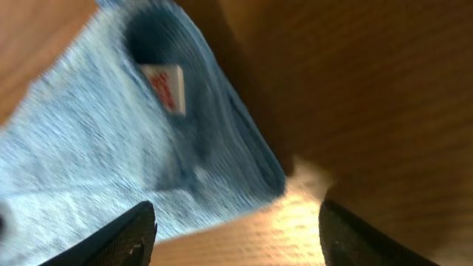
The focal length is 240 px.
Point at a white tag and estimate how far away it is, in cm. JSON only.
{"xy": [165, 76], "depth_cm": 10.9}
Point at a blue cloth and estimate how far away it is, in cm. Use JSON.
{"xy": [100, 154], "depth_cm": 14.4}
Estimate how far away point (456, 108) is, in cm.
7.1
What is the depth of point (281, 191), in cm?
10.0
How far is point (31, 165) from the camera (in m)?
0.189
